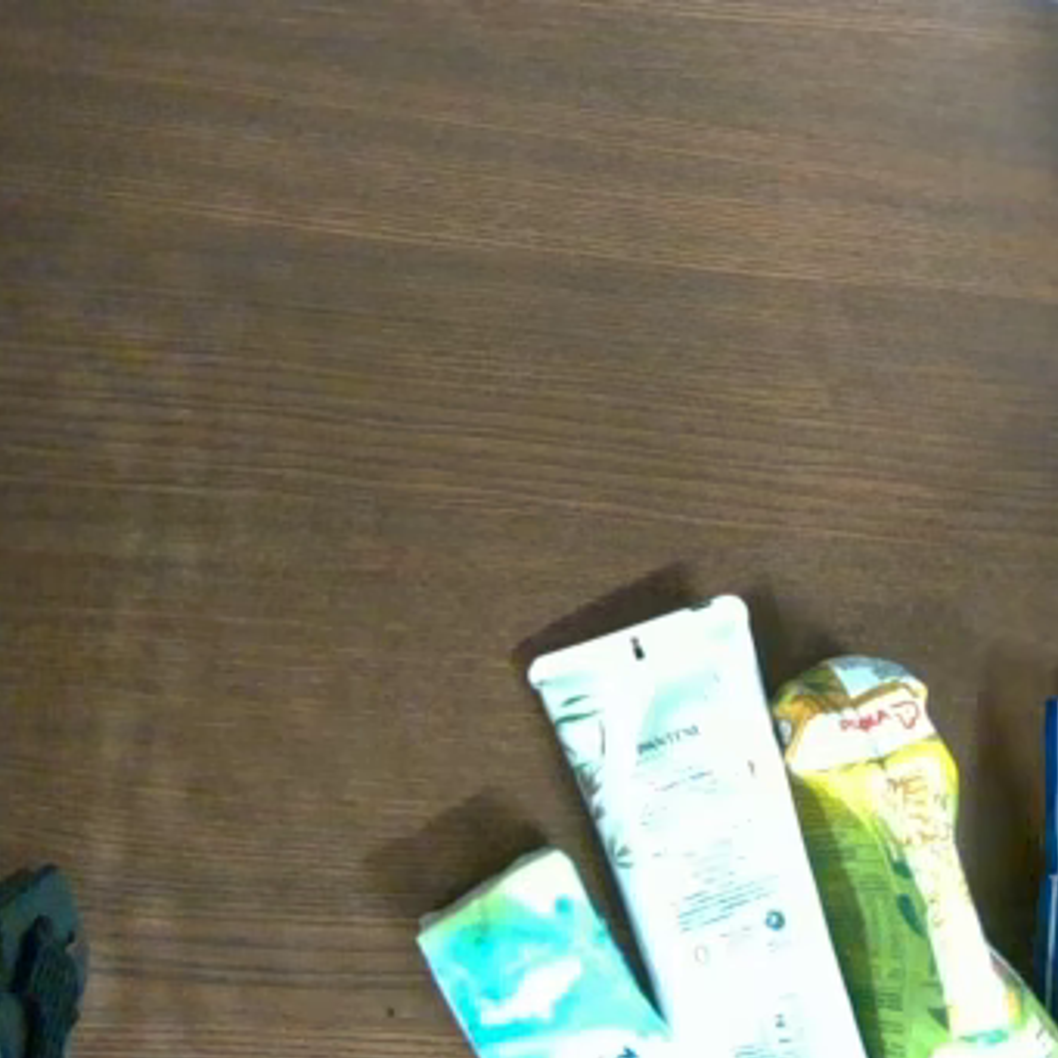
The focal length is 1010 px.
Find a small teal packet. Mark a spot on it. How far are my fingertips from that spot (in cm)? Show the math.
Where the fingertips would meet: at (574, 918), depth: about 9.5 cm
Small teal packet: at (563, 1025), depth: about 30.4 cm
Forward = object depth - fingertip depth = 30.4 - 9.5 = 20.9 cm
Right of the fingertips: about -0.6 cm
Down from the fingertips: about 10.7 cm
Total distance = sqrt(forward^2 + right^2 + down^2) = sqrt(20.9^2 + (-0.6)^2 + 10.7^2) = 23.5 cm
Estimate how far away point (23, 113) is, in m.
0.39
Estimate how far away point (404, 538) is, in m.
0.36
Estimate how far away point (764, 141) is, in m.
0.42
